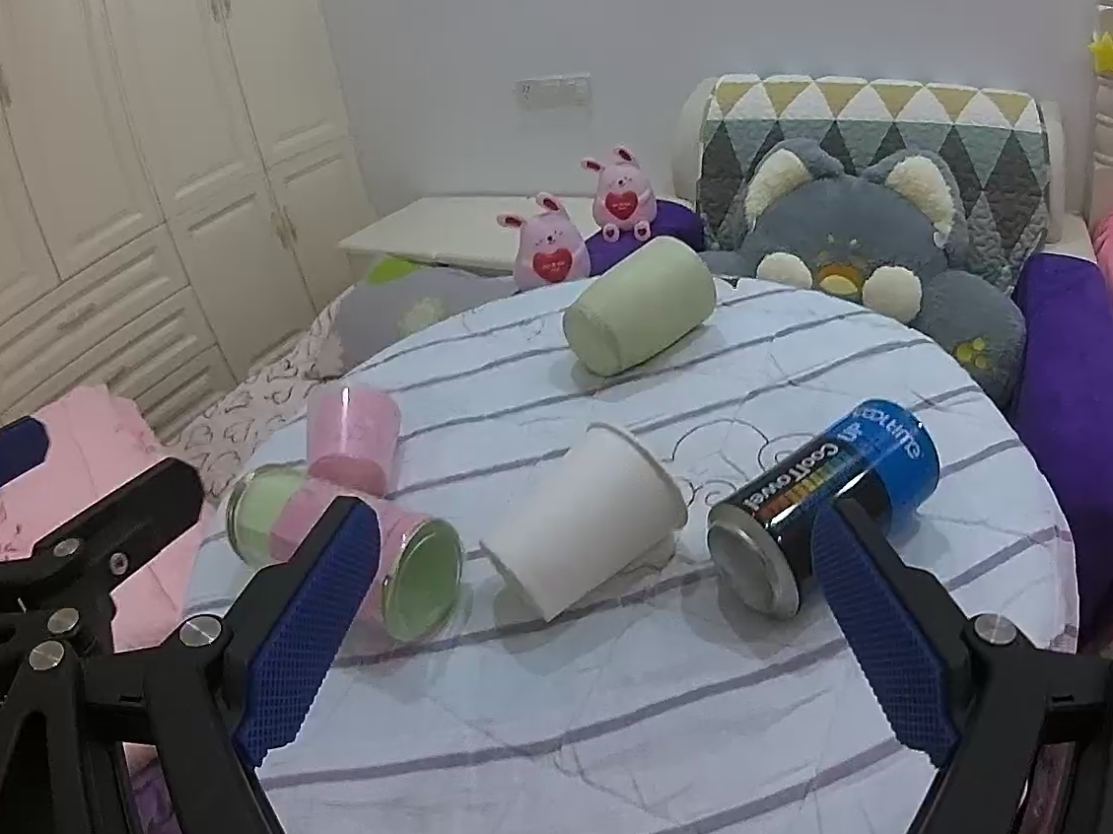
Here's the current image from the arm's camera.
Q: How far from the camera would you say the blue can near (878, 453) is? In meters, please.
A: 0.261
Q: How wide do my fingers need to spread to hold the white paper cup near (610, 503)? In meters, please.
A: 0.059
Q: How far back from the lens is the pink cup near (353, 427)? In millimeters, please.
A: 371
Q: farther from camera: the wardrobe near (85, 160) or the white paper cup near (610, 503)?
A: wardrobe
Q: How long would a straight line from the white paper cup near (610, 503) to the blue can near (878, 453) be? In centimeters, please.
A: 13.0
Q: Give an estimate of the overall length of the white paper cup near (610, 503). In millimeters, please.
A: 89
